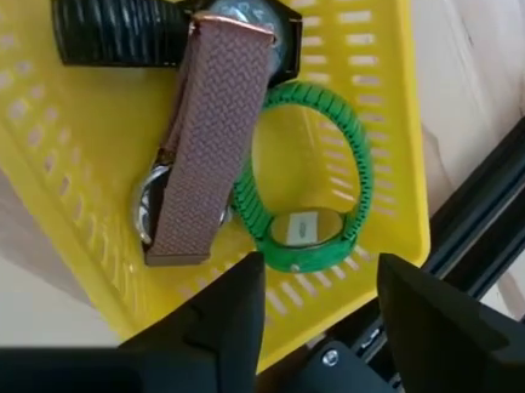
If you read the image row by row starting at the top edge, which of the brown woven strap at pixel (205, 126) or the black watch at pixel (127, 30) comes up first? The black watch
If the gripper swept sideways toward the black watch at pixel (127, 30), which of its sides, right or left, would the gripper reach first, as seen from the camera? Right
Would the black watch at pixel (127, 30) mostly fit inside a crop of the image's left half? Yes
